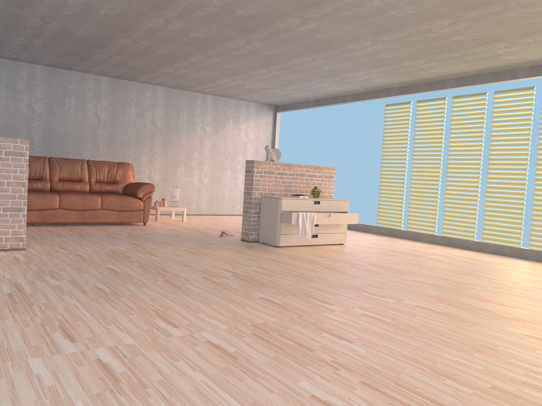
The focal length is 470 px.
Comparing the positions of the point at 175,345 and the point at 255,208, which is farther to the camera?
the point at 255,208

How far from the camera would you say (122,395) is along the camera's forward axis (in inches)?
67.5

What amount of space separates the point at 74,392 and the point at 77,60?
261 inches

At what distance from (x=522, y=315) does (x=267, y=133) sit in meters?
7.82

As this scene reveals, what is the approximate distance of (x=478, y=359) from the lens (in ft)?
7.57

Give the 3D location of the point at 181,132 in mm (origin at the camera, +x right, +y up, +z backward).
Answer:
(-1762, 1385, -9272)

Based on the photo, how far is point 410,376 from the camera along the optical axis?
2054mm

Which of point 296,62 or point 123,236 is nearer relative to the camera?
point 123,236

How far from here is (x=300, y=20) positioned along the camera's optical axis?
4.81m

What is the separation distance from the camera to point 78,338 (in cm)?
227

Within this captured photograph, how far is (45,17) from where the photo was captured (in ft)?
17.2

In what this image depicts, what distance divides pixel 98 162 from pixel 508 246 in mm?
6154

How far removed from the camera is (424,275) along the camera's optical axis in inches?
176

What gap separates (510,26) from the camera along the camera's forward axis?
461cm

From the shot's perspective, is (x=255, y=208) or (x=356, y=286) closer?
(x=356, y=286)

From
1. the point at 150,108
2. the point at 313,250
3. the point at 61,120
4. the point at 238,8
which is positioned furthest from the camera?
the point at 150,108

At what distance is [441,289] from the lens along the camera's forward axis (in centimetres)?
389

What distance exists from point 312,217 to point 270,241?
0.61 m

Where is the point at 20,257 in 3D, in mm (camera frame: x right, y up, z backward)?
(-2220, -481, -4158)

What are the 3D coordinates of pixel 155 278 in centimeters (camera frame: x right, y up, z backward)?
(-90, -59, -365)

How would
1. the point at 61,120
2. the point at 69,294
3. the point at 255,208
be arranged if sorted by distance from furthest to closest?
1. the point at 61,120
2. the point at 255,208
3. the point at 69,294

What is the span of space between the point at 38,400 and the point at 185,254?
3.19 metres

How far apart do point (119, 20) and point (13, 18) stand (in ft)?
4.18
